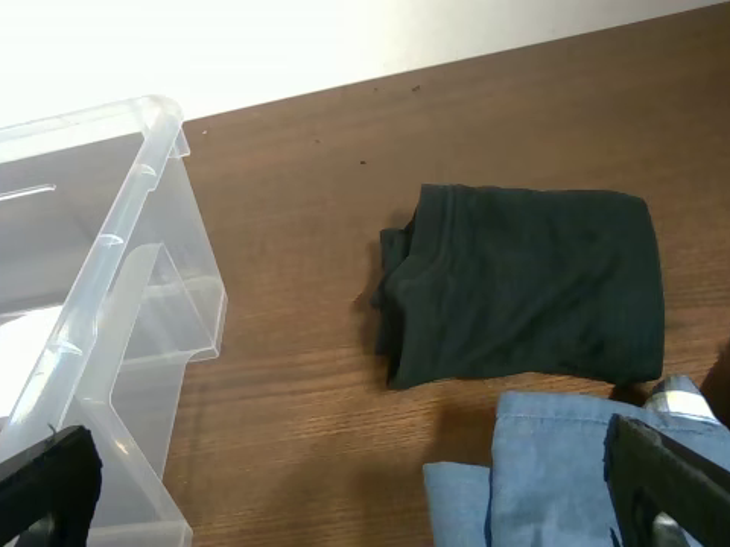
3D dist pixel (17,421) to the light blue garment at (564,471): 17.9 cm.
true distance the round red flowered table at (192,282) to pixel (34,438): No round red flowered table visible.
